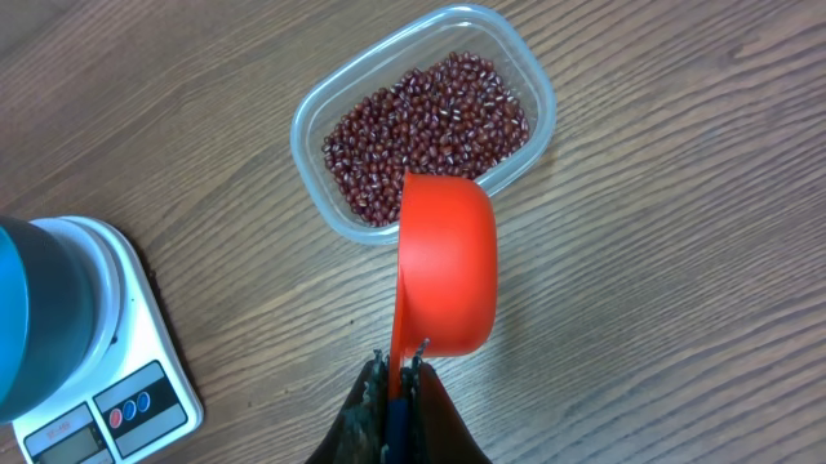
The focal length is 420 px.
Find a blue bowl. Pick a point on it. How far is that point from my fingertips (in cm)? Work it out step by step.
Where the fingertips would meet: at (408, 384), depth ≈ 9.5 cm
Blue bowl: at (47, 303), depth ≈ 27.2 cm
Ahead = object depth − fingertip depth = 27.2 − 9.5 = 17.7 cm
Right of the fingertips ≈ -23.7 cm
Down from the fingertips ≈ 1.3 cm
Straight-line distance = √(ahead² + right² + down²) = √(17.7² + (-23.7)² + 1.3²) = 29.6 cm
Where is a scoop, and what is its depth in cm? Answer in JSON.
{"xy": [445, 285], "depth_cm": 10.5}
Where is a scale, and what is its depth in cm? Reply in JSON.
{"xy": [124, 407], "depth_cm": 33.0}
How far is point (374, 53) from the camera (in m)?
0.267
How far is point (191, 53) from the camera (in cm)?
38.6
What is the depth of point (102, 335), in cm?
32.0
